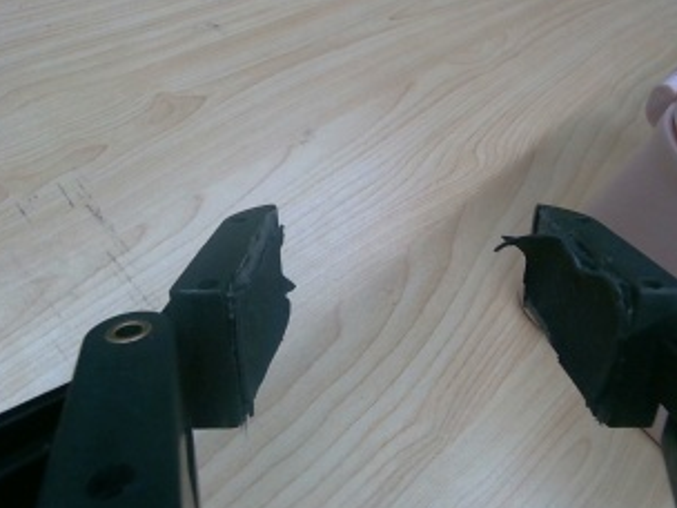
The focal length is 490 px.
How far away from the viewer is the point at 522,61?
1.263ft

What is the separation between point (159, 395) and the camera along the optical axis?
0.203 ft

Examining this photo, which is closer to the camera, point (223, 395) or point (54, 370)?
point (223, 395)

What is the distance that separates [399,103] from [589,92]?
0.554 ft

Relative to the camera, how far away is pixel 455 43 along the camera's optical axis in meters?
0.381

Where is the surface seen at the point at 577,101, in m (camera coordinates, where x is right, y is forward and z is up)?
(0.190, 0.370, 0.121)

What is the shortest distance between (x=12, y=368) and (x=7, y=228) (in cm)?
7.2

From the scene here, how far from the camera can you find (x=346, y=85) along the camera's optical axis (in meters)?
0.334

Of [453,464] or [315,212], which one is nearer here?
[453,464]

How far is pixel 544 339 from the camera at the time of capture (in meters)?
0.257

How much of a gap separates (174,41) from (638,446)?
1.202ft

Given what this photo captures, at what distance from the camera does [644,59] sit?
41.8cm

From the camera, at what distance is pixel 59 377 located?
0.212 meters

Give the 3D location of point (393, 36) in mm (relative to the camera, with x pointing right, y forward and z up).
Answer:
(43, 371, 168)

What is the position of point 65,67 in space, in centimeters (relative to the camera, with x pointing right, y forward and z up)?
(-16.4, 30.0, 11.2)

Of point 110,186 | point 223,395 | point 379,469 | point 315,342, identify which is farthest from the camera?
point 110,186

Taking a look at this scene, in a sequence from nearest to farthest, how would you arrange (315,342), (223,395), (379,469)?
(223,395)
(379,469)
(315,342)

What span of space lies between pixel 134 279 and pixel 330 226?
0.339 ft

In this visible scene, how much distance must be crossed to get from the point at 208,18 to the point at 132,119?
0.108 meters

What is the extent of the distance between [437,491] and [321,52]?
29.0 centimetres

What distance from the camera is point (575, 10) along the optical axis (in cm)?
44.3

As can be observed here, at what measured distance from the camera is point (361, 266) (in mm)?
262

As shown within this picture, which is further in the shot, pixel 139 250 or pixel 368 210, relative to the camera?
pixel 368 210
